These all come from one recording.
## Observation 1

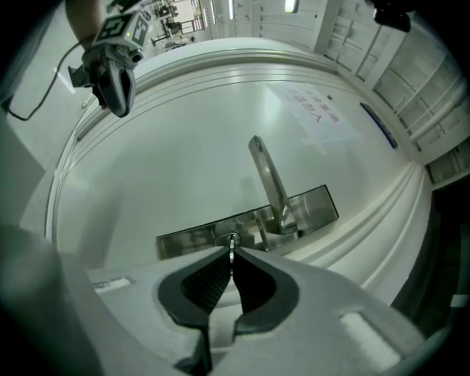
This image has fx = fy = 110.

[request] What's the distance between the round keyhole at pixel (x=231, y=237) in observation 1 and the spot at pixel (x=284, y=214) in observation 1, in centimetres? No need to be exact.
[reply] 9 cm
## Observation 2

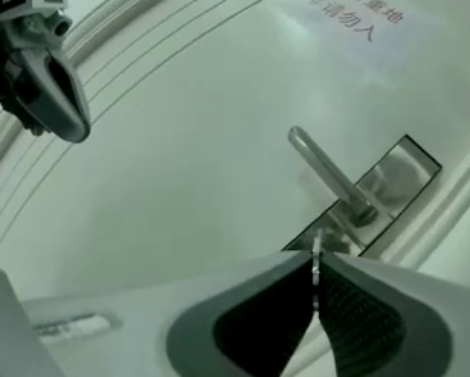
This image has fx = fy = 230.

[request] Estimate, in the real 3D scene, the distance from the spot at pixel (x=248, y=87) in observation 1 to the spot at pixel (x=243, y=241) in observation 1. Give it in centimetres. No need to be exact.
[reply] 46 cm
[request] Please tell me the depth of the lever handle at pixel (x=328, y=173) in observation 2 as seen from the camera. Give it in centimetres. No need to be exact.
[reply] 22 cm
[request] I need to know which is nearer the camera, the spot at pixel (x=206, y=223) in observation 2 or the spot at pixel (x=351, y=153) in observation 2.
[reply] the spot at pixel (x=351, y=153) in observation 2
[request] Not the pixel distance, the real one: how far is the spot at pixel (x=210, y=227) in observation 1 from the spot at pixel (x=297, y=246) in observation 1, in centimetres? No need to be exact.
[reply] 14 cm
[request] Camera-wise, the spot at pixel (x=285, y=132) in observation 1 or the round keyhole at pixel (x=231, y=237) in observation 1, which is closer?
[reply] the round keyhole at pixel (x=231, y=237) in observation 1
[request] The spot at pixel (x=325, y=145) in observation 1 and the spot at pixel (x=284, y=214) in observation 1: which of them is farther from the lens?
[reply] the spot at pixel (x=325, y=145) in observation 1
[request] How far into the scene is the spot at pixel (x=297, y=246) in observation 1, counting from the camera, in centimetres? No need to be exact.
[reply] 16 cm
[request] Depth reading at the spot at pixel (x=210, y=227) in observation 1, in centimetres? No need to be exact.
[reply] 18 cm
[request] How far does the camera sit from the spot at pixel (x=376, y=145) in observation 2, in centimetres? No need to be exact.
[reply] 27 cm
